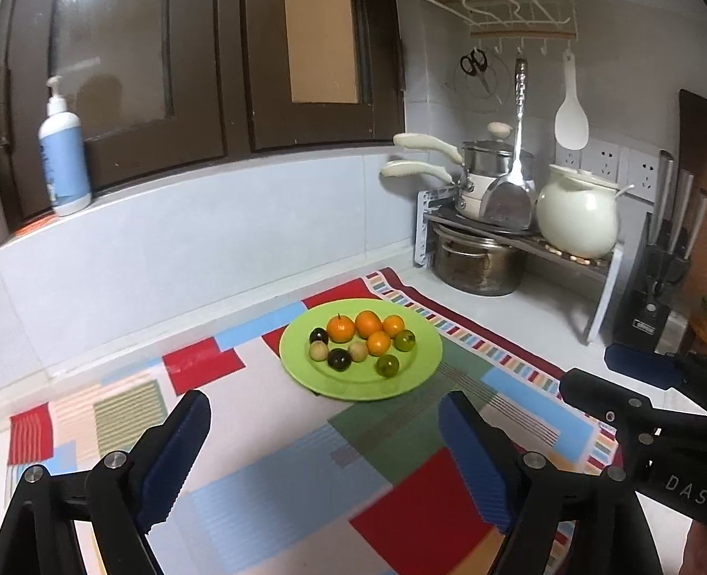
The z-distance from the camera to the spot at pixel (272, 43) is 41.4 cm.
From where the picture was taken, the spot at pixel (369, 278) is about 60.8 cm away.
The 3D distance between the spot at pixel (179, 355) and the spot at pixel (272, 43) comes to 52.3 cm.
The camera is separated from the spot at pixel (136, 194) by 33.2 cm.
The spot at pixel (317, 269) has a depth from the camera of 56.3 cm.
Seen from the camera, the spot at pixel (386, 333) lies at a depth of 45.6 cm.
